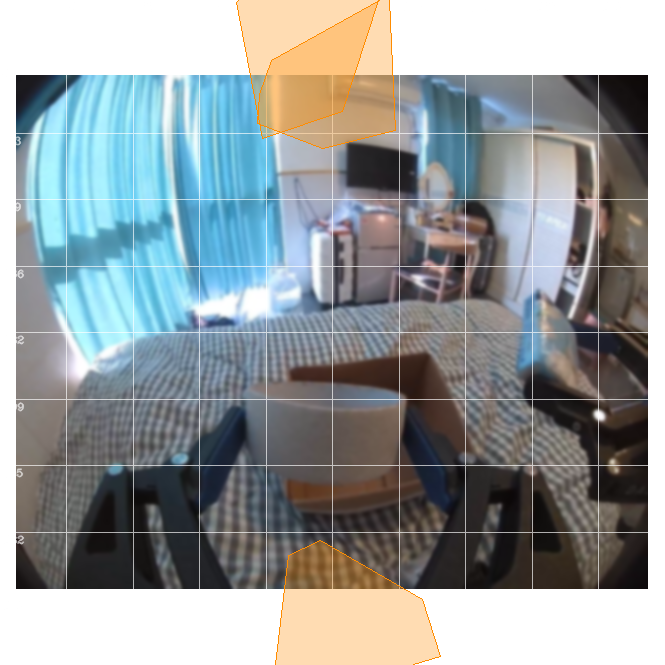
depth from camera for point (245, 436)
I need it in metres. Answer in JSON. {"estimate_m": 0.099}
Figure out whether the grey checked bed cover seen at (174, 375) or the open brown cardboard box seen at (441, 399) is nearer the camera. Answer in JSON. {"estimate": "open brown cardboard box"}
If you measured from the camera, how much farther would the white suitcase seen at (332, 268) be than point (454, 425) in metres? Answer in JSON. {"estimate_m": 1.562}
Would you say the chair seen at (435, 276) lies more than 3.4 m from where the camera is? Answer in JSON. {"estimate": false}
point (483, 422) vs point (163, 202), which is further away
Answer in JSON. {"estimate": "point (163, 202)"}
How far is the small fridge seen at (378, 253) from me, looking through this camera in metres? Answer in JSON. {"estimate_m": 1.872}
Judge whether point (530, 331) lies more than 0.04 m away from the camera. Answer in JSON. {"estimate": true}
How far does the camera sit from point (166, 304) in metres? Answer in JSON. {"estimate_m": 1.390}
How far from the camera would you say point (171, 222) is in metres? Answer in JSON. {"estimate_m": 1.496}
